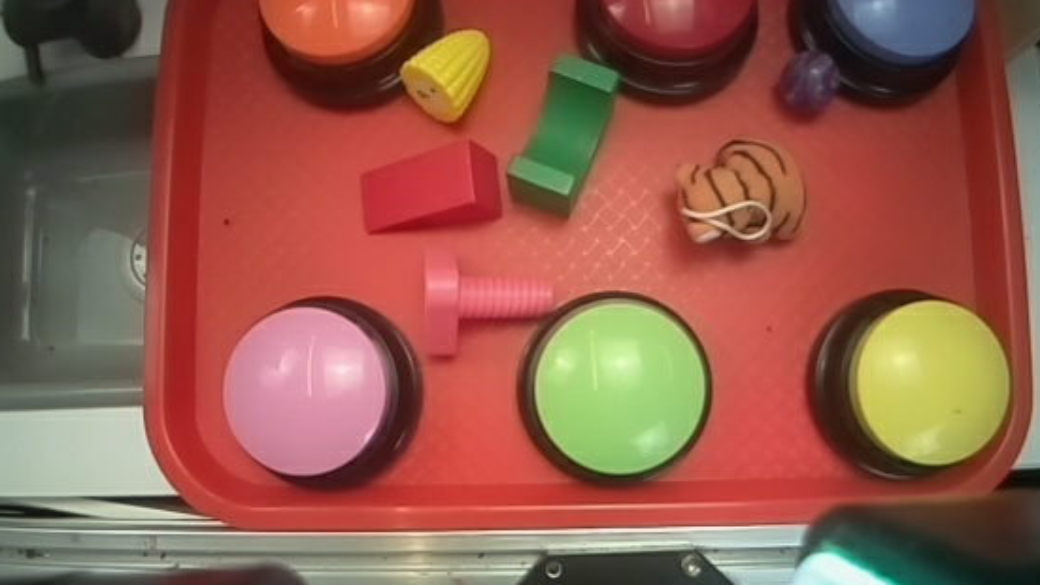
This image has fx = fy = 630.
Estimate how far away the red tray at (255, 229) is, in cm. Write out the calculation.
Real span ≈ 40.9 cm
Edge pixels: (151, 226), (1020, 226)
Span in the image = 1020 - 151 = 869 px
Distance = focal length · real span / span in the image = 630 · 40.9 / 869 = 29.7 cm
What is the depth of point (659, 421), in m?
0.255
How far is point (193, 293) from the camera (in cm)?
28.7
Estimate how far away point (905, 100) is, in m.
0.294
